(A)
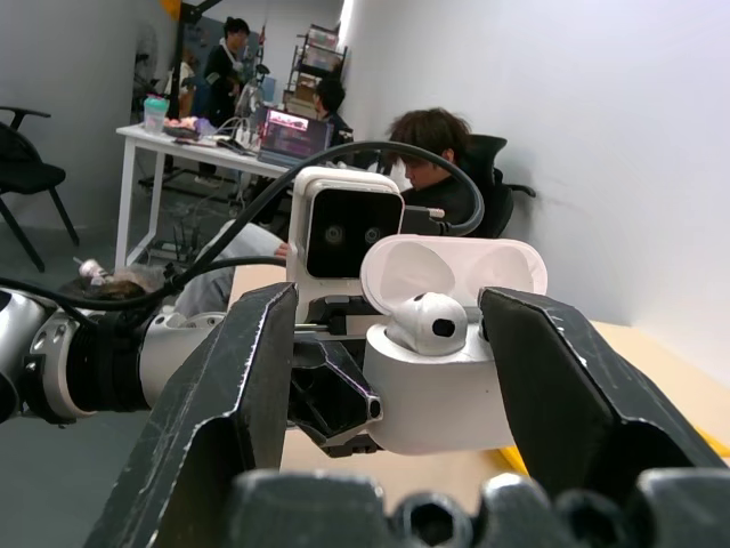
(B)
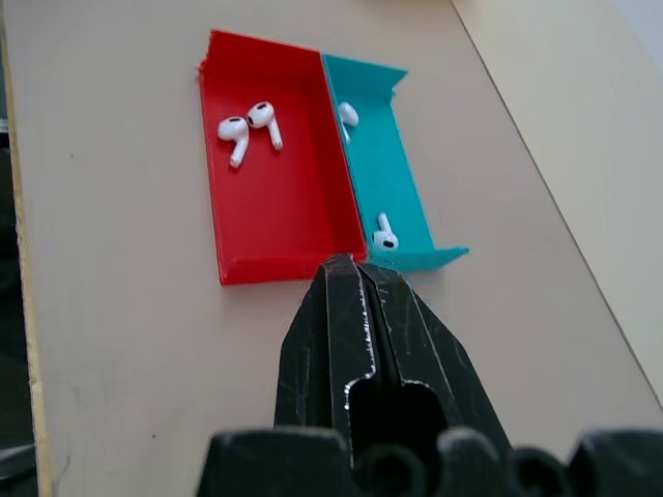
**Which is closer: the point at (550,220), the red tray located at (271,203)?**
the red tray located at (271,203)

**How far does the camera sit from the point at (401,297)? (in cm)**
7.3cm

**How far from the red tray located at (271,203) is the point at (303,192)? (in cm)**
2.4cm

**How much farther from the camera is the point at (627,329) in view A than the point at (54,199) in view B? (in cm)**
67.0cm

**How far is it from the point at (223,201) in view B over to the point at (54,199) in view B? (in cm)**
8.4cm

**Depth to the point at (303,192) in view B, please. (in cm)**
26.3cm

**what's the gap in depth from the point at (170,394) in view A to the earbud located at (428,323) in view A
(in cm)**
5.1cm

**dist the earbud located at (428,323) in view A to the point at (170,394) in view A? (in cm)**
6.7cm

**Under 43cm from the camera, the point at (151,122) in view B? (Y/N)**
Y

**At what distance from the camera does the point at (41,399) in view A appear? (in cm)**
25.3cm

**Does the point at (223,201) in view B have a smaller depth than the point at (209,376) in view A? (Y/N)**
N

